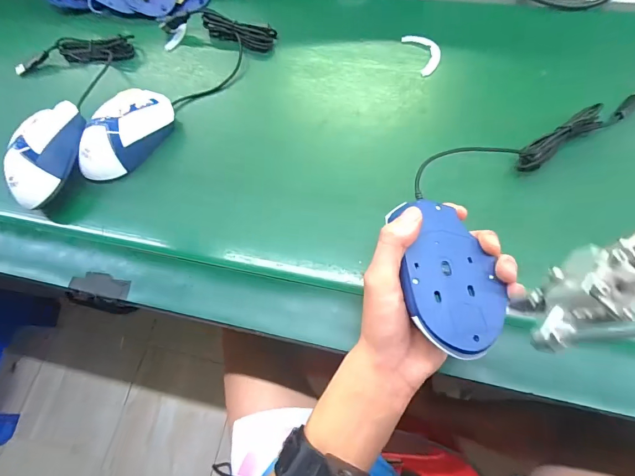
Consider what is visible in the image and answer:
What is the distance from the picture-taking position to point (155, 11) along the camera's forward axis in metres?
0.530

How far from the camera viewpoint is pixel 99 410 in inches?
41.58

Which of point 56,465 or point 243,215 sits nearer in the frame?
point 243,215

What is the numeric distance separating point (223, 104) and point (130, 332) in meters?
0.969

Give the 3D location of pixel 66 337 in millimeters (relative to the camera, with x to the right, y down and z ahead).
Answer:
(-817, 326, 1193)

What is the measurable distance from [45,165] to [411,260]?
0.382 m

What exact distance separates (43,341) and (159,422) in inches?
18.89

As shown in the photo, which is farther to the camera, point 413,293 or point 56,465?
point 56,465

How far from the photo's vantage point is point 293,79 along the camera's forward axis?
0.456 metres

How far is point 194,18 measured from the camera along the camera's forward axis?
0.491 meters

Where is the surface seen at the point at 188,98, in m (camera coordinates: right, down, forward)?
(-0.161, -0.174, 0.456)

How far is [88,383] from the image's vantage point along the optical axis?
3.564 feet

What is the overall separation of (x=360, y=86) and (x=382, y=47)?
2.85 inches

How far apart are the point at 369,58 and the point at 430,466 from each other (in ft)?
1.852

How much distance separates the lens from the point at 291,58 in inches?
18.58

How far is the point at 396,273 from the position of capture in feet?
0.849

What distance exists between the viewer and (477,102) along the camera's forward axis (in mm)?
430

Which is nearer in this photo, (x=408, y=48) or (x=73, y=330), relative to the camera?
(x=408, y=48)

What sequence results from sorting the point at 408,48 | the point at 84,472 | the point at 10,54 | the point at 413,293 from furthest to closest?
the point at 84,472 → the point at 10,54 → the point at 408,48 → the point at 413,293

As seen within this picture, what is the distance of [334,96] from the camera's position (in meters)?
0.433

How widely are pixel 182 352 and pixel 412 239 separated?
1020 mm

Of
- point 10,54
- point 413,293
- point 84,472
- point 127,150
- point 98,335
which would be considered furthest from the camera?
point 98,335

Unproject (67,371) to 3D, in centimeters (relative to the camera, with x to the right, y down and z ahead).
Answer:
(-75.2, 40.3, 110.2)
